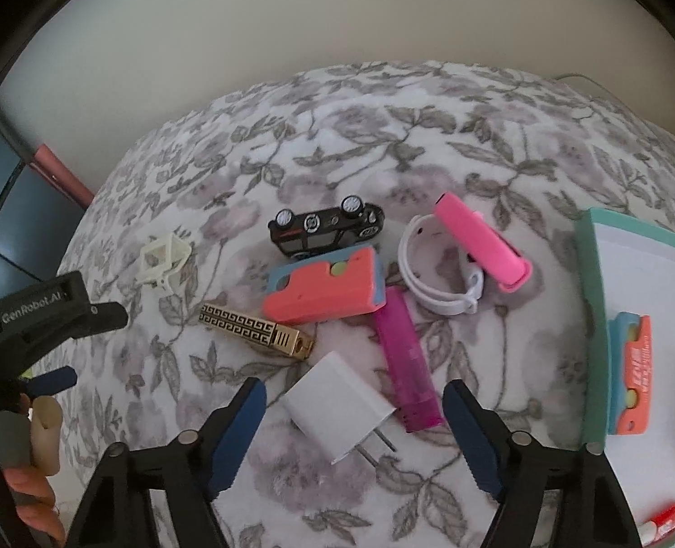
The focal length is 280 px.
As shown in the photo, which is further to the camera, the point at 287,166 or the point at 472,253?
the point at 287,166

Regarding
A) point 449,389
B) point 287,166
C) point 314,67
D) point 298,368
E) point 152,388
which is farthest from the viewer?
point 314,67

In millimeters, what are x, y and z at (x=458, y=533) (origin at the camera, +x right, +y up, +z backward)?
(63, -136, -88)

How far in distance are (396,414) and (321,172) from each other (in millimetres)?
195

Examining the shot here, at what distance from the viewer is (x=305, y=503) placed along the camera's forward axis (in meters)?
0.119

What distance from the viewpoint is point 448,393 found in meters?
0.096

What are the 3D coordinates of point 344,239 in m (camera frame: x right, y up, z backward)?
(0.004, 0.021, -0.169)

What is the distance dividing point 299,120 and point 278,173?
86 millimetres

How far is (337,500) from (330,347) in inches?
3.61

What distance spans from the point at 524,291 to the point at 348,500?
0.158 metres

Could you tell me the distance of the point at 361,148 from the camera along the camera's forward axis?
0.230m

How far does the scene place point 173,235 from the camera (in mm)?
217

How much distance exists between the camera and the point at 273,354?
0.168m

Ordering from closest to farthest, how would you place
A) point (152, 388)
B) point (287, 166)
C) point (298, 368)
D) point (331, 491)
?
point (331, 491) < point (298, 368) < point (152, 388) < point (287, 166)

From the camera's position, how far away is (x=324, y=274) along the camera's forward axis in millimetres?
154

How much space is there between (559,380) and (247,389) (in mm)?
160

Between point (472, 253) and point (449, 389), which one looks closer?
point (449, 389)

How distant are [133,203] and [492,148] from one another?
19.42 inches

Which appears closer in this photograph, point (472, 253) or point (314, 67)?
point (472, 253)

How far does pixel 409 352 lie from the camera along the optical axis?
0.451ft

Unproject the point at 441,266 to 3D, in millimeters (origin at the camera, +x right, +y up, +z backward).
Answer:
(63, 5, -162)

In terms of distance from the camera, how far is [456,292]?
0.501ft

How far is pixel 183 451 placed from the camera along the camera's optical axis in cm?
6.1
